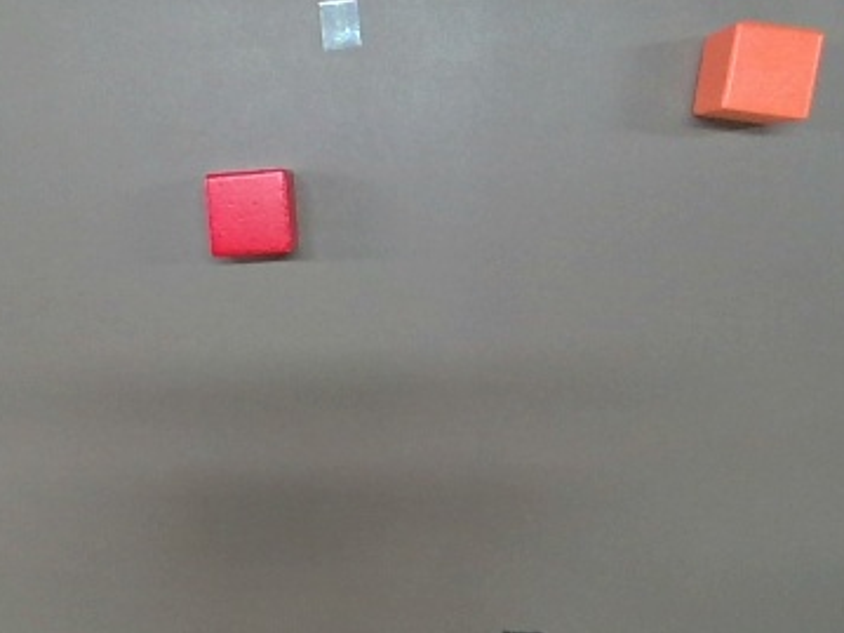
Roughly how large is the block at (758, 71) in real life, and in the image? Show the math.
Real span ≈ 5.4 cm
Opposite edges: (752, 124), (765, 23)
Span in the image = √((765 − 752)² + (124 − 23)²) = 102 px
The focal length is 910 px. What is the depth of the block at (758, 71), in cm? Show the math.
Depth = focal length × real span / span in the image = 910 × 5.4 / 102 = 48.2 cm
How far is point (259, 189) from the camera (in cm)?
53.5
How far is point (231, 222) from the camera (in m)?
0.54
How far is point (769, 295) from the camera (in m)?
0.57
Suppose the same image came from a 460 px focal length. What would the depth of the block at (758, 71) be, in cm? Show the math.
Depth = focal length × real span / span in the image = 460 × 5.4 / 102 = 24.4 cm
